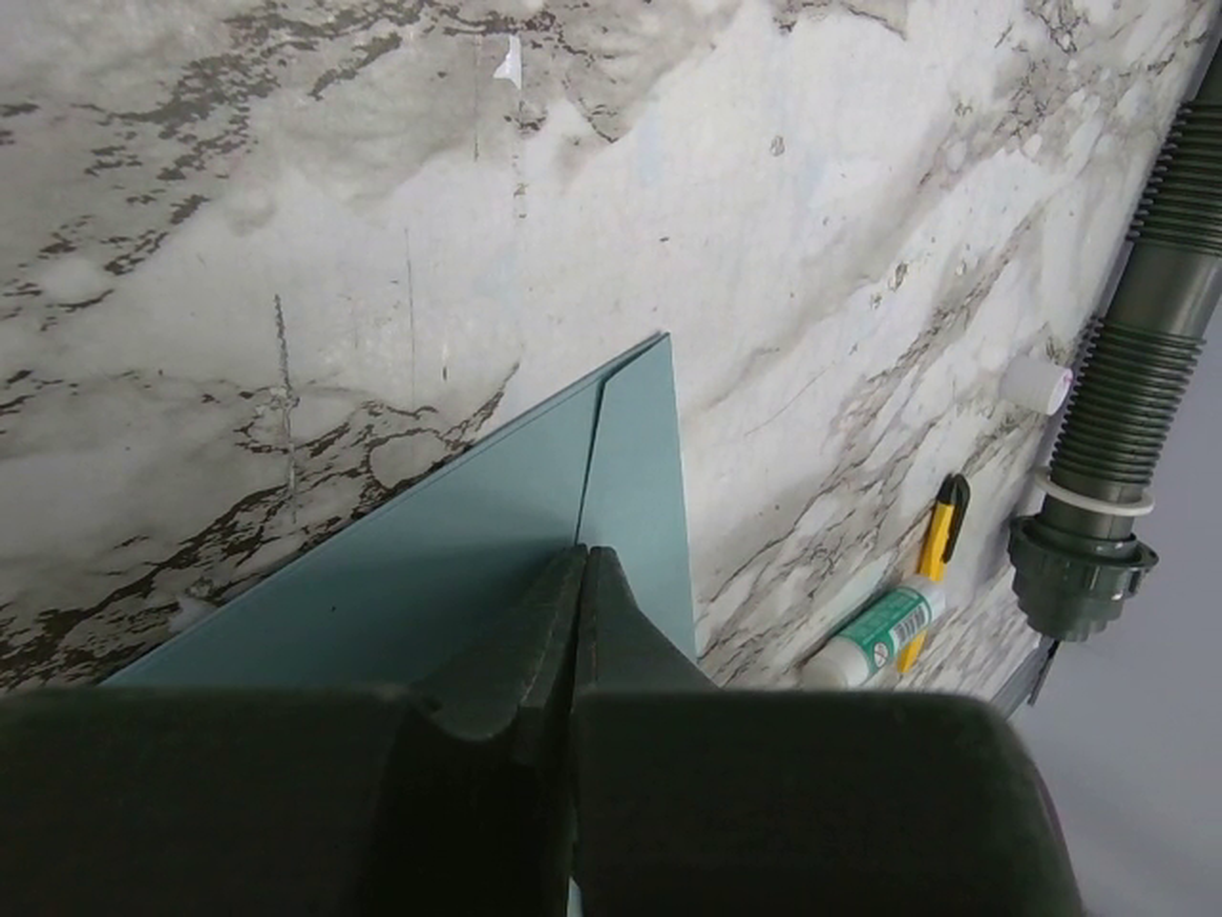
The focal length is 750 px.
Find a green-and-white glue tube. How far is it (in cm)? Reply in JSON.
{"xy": [884, 629], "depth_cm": 28.0}
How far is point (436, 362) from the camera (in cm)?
11.2
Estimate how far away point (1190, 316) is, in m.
0.345
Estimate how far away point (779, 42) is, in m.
0.137
